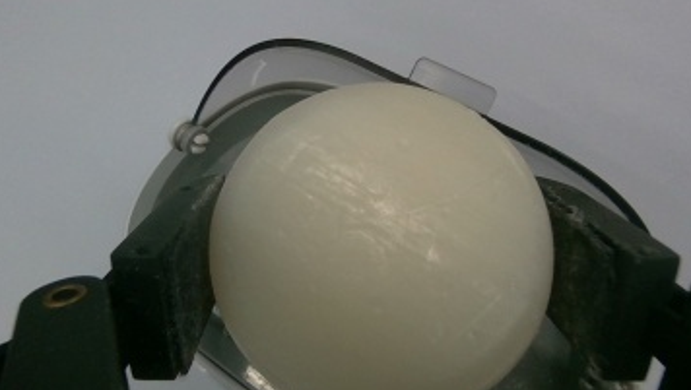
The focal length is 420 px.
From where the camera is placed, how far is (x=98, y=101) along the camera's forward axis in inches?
7.38

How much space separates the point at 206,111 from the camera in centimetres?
12.4

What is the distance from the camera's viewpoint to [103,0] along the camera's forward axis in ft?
0.67

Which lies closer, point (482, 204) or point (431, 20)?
point (482, 204)

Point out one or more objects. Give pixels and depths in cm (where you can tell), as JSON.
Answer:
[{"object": "clear shallow dish", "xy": [263, 74]}, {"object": "cream-white ball", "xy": [381, 253], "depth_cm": 7.3}]

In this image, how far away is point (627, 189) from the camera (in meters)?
0.15

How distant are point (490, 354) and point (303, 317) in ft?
0.11

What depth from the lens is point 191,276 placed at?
76 mm

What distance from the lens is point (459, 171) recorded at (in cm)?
7.7

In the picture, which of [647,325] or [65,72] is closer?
[647,325]

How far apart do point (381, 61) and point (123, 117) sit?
11.6cm

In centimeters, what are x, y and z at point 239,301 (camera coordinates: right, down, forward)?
(-2.0, 2.0, 8.0)

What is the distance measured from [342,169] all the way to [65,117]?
172 mm

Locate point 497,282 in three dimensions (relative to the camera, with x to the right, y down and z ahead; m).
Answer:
(0.027, 0.015, 0.075)

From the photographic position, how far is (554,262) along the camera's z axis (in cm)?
8.3

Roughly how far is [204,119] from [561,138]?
126 mm

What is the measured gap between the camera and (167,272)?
0.220ft

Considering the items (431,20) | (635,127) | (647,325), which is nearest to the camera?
(647,325)
